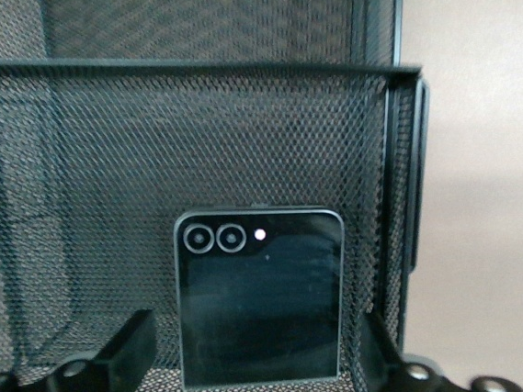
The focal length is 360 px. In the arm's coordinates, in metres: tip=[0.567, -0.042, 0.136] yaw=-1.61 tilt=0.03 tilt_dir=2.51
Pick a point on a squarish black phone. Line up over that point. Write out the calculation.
Squarish black phone: at (260, 297)
Spot straight below the gripper: (263, 304)
Offset right in the picture ≈ -0.002 m
Offset up in the picture ≈ 0.004 m
Picture right, in the arm's axes = (cos(yaw), sin(yaw)) = (cos(-1.61), sin(-1.61)) = (-0.039, -0.999)
Picture up, in the arm's axes = (-sin(yaw), cos(yaw)) = (0.999, -0.039)
Move = offset right * picture right + offset up * picture up = -0.002 * (-0.039, -0.999) + 0.004 * (0.999, -0.039) = (0.004, 0.002) m
Target = tip + move = (0.567, -0.042) + (0.004, 0.002) = (0.571, -0.040) m
Length of the move = sqrt(0.004^2 + 0.002^2) = 0.004 m
Lined up before the move (within 0.02 m)? 0.004 < 0.02, so yes
